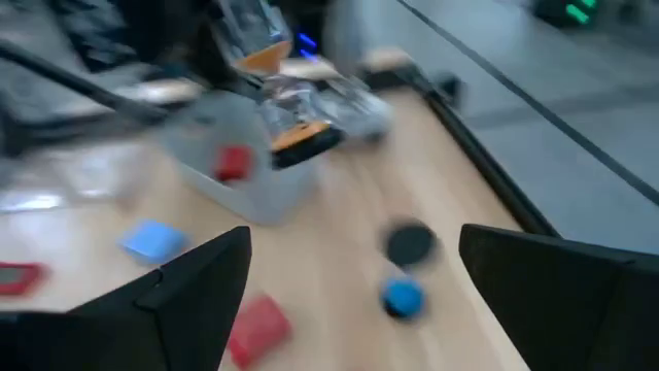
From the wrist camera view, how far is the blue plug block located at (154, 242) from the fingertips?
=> Approx. 355 millimetres.
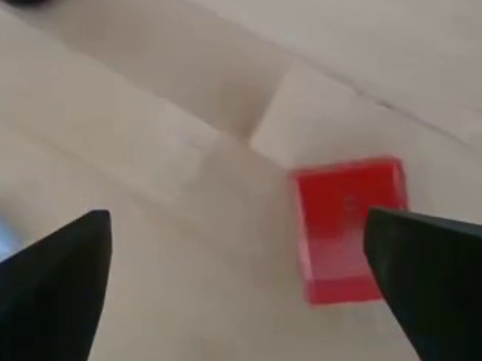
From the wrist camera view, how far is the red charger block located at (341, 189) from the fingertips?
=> Approx. 112 millimetres.
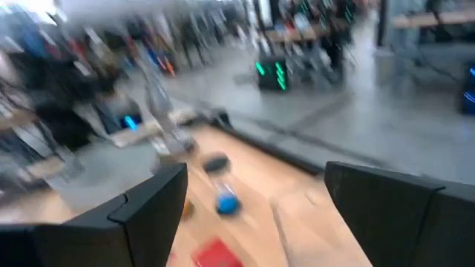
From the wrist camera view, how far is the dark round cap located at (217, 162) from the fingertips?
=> Approx. 283 millimetres.
